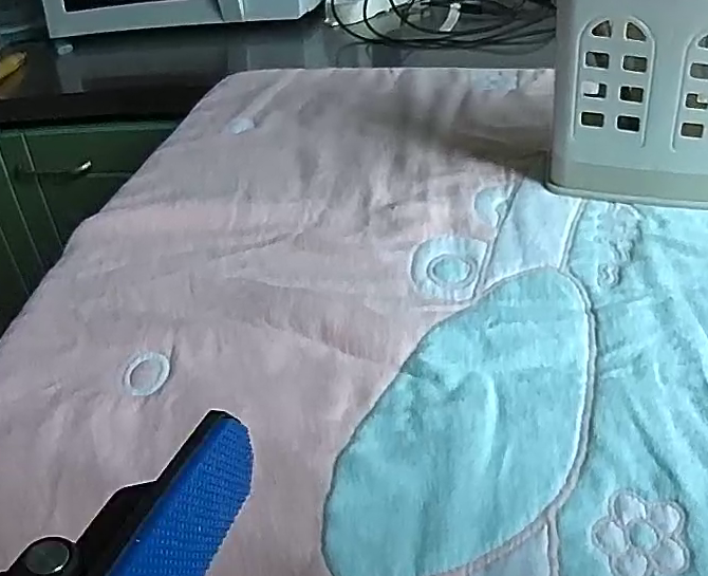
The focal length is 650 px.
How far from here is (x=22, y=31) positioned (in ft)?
3.117

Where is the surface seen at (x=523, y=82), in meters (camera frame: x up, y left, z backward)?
(0.182, -0.146, -0.543)

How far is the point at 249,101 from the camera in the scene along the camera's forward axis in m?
0.563

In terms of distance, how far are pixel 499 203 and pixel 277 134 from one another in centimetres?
19.9

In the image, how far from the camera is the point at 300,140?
490 mm

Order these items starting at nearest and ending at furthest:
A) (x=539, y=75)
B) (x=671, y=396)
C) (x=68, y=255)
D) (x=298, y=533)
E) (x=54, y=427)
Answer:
(x=298, y=533) < (x=671, y=396) < (x=54, y=427) < (x=68, y=255) < (x=539, y=75)

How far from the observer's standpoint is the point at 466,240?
0.370 meters

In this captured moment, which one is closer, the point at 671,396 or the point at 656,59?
the point at 671,396

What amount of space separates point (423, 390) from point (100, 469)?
151 mm

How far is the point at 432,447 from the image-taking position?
0.262 metres

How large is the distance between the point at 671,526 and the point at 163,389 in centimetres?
23.2

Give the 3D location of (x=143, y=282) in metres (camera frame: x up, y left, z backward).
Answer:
(0.001, 0.125, -0.371)

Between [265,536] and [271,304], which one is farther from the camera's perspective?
[271,304]

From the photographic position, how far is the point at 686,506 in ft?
0.719

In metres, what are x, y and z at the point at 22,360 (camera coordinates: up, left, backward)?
(-0.043, 0.188, -0.330)

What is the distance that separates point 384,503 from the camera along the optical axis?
9.63 inches

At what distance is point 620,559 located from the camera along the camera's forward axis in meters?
0.210

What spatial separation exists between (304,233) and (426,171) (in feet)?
0.331

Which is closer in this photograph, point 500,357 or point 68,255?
point 500,357

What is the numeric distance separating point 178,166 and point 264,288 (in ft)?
0.589

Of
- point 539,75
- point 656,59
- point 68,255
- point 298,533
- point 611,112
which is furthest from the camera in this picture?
point 539,75

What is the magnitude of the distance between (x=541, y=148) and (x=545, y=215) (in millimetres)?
88

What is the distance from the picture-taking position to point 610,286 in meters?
0.324
